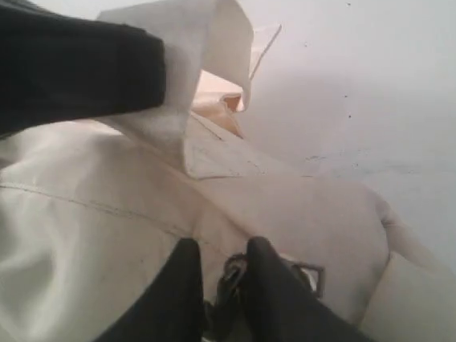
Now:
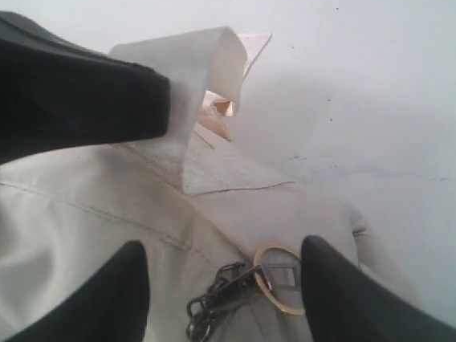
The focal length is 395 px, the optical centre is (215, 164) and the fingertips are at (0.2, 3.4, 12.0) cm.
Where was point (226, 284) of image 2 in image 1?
[240, 274]
